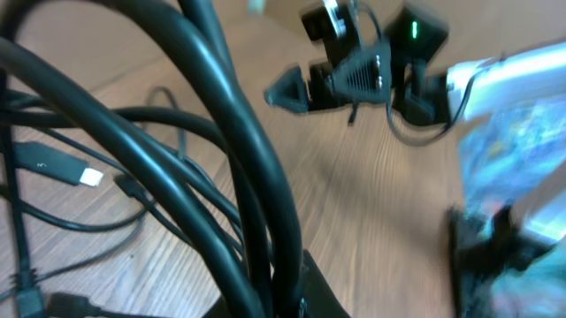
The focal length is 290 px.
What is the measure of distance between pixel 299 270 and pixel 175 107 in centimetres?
54.3

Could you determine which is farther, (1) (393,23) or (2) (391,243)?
(2) (391,243)

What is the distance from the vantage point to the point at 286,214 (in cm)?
6.7

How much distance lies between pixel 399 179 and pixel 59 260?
2.123 feet

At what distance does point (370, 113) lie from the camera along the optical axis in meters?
0.83

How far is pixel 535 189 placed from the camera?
44.2 centimetres

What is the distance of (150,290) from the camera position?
34.9 cm

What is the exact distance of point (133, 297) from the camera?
0.34 metres

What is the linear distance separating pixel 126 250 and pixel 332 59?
0.35 meters

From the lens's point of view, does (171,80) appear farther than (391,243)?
Yes

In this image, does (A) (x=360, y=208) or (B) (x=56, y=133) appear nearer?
(B) (x=56, y=133)

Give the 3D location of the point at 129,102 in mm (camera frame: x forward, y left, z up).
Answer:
(515, 279, 102)

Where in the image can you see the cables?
[239, 151]

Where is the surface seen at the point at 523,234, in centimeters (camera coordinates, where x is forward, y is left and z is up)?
(44.5, -37.4, -11.8)

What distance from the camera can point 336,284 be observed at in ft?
1.48

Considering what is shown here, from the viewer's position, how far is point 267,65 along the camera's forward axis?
0.78 metres

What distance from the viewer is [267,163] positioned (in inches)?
2.49

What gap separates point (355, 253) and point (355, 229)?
0.05 meters
